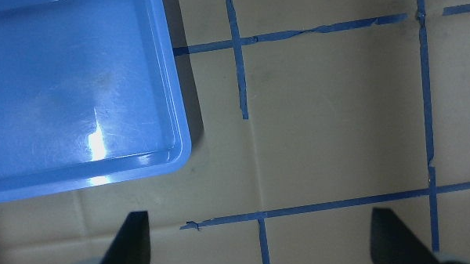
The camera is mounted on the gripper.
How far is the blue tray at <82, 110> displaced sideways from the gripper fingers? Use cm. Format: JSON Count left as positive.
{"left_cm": 21}
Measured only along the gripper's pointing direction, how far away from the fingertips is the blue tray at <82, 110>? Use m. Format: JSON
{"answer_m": 0.32}
